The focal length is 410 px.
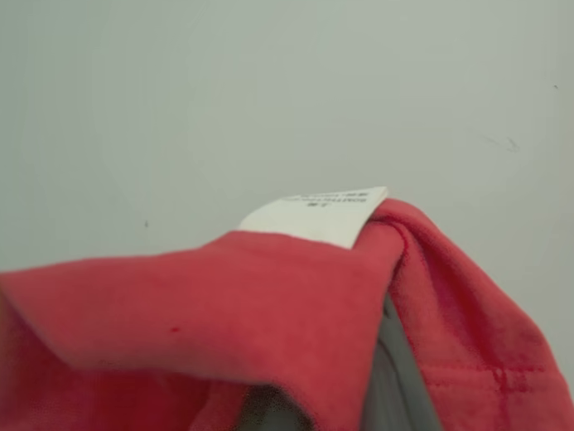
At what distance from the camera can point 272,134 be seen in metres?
0.495

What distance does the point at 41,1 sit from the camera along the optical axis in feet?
1.423

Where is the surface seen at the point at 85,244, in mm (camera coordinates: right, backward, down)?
(-227, -494, 32)

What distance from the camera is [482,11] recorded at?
489mm

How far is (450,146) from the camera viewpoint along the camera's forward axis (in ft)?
1.714

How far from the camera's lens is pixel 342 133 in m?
0.505

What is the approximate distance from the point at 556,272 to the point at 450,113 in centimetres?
31.4

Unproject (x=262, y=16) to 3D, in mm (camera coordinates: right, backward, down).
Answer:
(-30, -463, -231)

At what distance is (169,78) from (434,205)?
37.0cm

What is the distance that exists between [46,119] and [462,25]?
509mm

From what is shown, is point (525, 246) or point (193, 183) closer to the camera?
point (193, 183)

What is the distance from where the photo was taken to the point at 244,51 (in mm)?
469

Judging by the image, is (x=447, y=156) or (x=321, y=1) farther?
(x=447, y=156)

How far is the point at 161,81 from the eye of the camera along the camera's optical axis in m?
0.466

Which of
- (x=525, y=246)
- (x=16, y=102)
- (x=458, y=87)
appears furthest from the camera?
(x=525, y=246)

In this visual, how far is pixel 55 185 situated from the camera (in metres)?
0.476

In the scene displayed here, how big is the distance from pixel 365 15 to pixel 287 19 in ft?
0.321

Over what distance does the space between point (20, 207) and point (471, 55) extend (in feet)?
1.883

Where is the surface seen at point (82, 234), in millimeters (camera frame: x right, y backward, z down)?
(-230, -491, 21)

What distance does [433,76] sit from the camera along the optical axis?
501mm

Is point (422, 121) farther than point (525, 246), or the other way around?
point (525, 246)

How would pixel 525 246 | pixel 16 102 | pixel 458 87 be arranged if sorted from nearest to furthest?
pixel 16 102, pixel 458 87, pixel 525 246

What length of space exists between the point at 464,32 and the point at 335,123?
0.698ft
